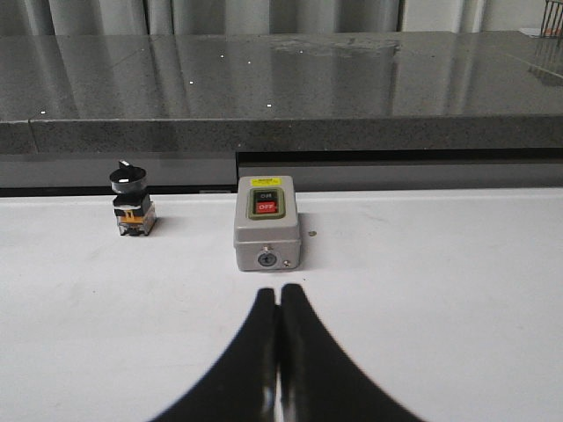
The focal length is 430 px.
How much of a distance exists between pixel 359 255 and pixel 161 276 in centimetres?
18.5

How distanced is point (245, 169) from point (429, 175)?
0.22 m

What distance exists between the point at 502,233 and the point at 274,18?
2.543 ft

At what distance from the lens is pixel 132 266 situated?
0.40 m

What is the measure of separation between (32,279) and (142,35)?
716 millimetres

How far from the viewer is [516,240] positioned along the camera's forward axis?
43.1 centimetres

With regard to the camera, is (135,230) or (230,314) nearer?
(230,314)

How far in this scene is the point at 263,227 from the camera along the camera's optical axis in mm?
370

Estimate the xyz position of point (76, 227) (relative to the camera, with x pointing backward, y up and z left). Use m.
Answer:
(-0.463, -0.028, 0.215)

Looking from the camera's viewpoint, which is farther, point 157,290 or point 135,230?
point 135,230

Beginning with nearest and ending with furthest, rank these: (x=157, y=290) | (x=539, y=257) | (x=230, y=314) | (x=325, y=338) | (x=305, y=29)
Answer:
(x=325, y=338)
(x=230, y=314)
(x=157, y=290)
(x=539, y=257)
(x=305, y=29)

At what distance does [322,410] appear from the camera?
0.06 m

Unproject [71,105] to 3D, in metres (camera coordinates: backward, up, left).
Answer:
(-0.518, 0.113, 0.245)

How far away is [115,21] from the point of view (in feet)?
3.27

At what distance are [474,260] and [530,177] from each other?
192mm

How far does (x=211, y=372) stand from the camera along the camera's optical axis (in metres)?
0.07

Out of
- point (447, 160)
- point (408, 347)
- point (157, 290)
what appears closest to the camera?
point (408, 347)

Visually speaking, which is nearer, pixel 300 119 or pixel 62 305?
pixel 62 305

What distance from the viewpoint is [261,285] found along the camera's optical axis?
37.8 centimetres

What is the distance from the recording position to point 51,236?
0.45 m

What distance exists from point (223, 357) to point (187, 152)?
0.44 metres

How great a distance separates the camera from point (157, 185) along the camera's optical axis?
534mm

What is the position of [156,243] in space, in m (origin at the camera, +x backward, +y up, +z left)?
(-0.435, -0.043, 0.123)
